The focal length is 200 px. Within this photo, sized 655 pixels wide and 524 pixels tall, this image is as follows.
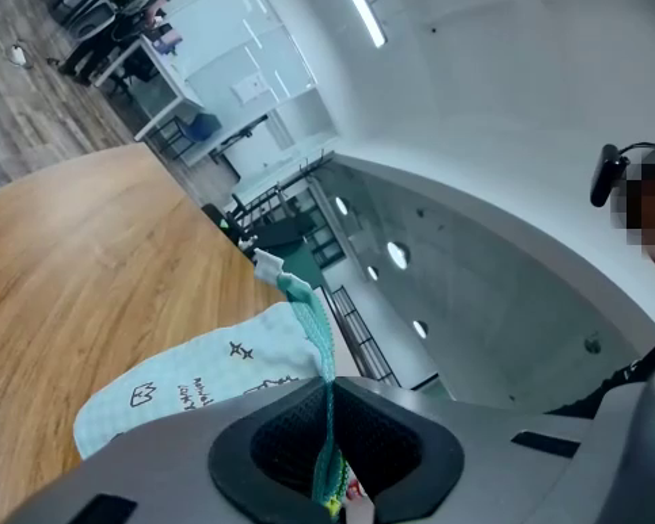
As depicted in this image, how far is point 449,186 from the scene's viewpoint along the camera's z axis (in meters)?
1.43

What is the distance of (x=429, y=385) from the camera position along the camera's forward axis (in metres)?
6.14

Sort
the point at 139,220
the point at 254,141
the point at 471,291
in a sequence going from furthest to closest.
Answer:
the point at 254,141 → the point at 471,291 → the point at 139,220

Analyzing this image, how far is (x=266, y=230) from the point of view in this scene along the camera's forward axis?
1.87 meters

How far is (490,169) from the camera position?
137.5 cm

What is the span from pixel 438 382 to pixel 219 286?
813.3 centimetres

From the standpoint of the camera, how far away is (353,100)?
10.314 feet

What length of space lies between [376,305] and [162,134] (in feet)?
26.66

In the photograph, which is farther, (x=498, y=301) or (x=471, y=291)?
(x=471, y=291)

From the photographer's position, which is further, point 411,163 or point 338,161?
point 338,161

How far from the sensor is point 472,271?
3.42 meters

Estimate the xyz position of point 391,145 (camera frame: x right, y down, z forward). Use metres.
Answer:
(0.896, -1.670, 2.670)

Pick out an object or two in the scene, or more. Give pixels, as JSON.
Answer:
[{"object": "pouch", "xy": [189, 386]}]

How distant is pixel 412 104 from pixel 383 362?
7.44 m

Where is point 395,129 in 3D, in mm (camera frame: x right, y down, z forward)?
(1191, -2383, 3251)

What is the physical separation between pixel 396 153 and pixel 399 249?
5.729 ft

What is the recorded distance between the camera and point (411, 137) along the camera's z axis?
2628mm

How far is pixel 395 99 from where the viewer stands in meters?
3.22
